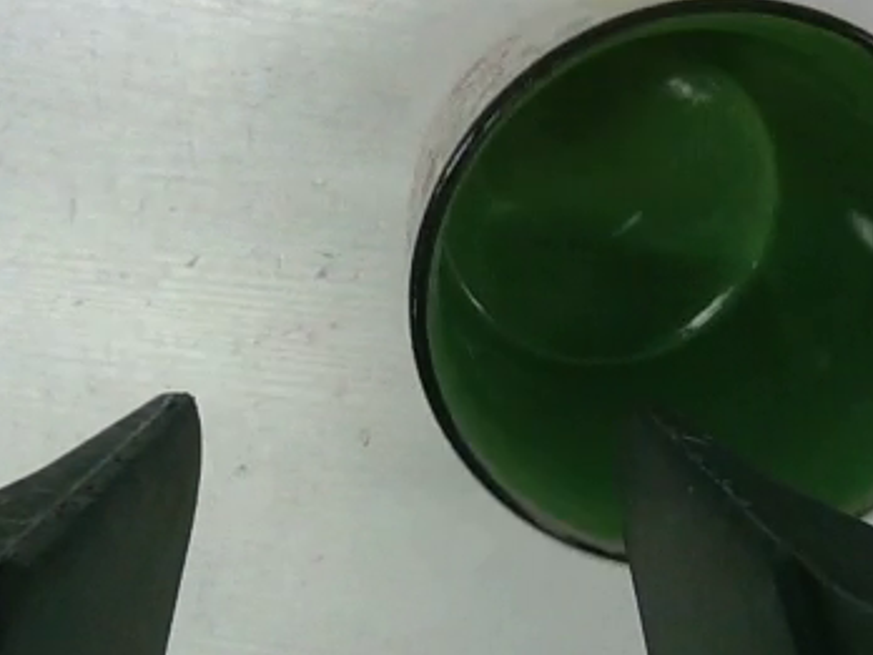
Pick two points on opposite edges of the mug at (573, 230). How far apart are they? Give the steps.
Real span ≈ 8.7 cm
Endpoints: (411, 336), (872, 37)
Apparent span = sqrt((872 - 411)^2 + (336 - 37)^2) = 549 px
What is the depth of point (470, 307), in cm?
26.9
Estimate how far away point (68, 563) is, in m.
0.09
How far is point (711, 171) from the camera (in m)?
0.26
